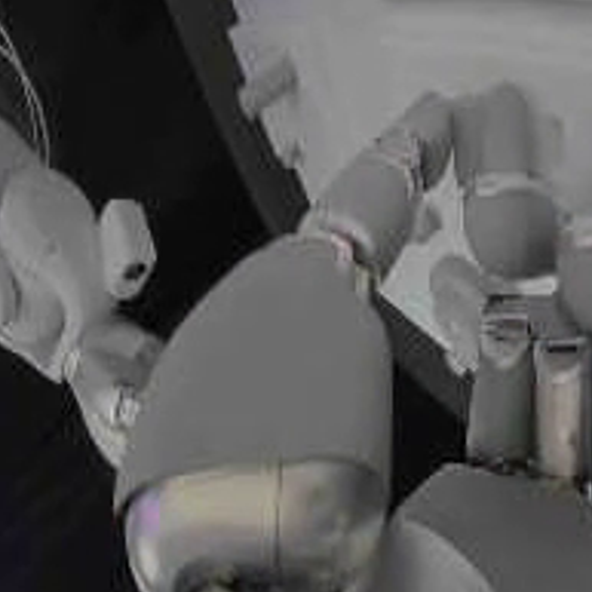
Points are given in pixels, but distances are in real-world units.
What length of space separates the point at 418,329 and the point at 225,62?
31.1 cm

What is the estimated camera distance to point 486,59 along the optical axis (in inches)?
4.52

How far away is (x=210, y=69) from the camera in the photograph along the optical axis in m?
0.532

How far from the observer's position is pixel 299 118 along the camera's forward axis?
28.5 cm

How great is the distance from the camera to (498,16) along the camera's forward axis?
4.30 inches

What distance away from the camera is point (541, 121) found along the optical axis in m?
0.107

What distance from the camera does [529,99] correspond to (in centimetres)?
10.7

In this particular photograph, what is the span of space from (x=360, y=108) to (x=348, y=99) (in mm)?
11

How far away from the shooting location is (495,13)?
0.110 meters

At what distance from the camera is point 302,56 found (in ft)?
0.758

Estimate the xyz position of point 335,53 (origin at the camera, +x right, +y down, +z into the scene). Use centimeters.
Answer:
(1.7, -10.4, 21.2)

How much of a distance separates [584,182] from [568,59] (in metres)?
0.033

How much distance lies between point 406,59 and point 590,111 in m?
0.083

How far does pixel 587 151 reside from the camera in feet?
0.321

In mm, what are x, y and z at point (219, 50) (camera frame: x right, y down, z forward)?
(-98, -213, 448)

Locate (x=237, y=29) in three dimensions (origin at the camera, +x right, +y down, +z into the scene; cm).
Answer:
(-5.7, -16.7, 31.7)
